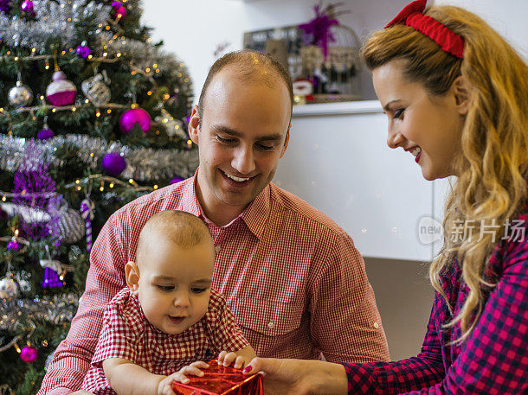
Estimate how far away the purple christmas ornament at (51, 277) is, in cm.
222.3
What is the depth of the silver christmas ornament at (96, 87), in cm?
217.4
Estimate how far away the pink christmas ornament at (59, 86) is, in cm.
216.6
